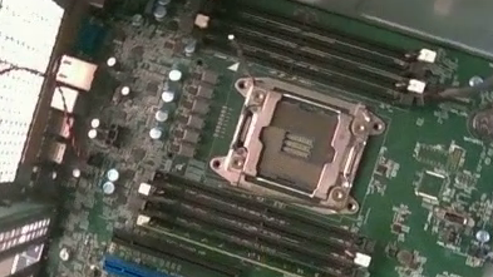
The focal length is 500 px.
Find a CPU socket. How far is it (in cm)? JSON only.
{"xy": [297, 144], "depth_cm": 33.1}
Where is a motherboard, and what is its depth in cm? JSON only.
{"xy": [261, 157], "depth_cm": 33.2}
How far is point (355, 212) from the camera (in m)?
0.331
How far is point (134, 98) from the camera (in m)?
0.341
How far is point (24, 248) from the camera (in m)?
0.306
